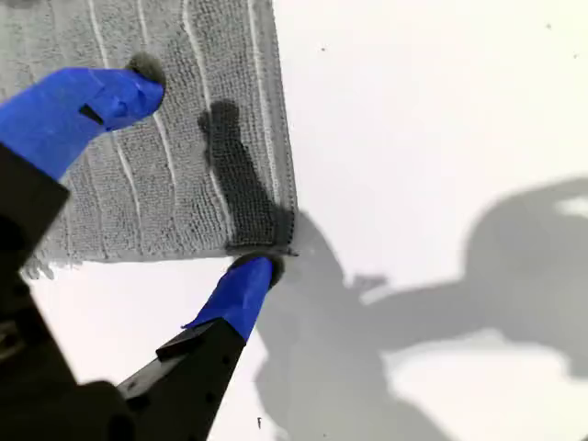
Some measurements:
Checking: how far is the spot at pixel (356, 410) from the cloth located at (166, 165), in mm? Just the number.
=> 127
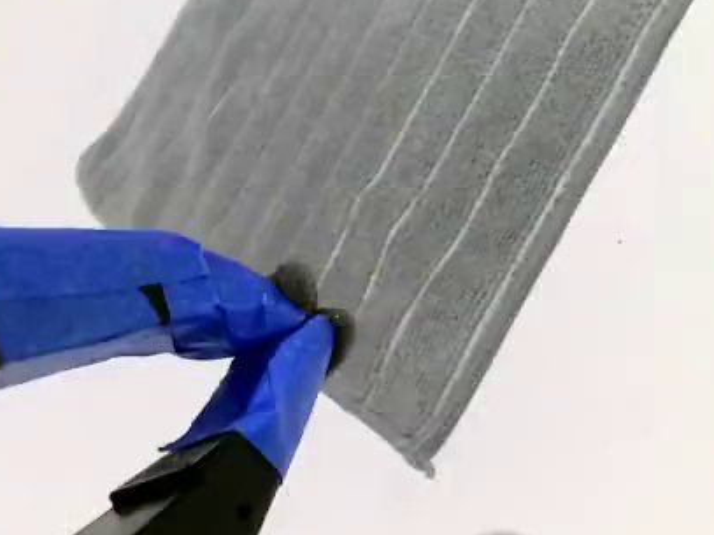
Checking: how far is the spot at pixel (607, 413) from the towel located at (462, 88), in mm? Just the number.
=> 116
